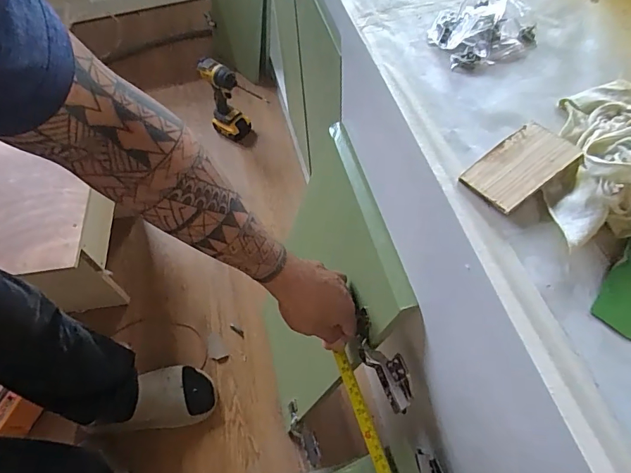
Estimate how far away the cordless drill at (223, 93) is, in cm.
133.8
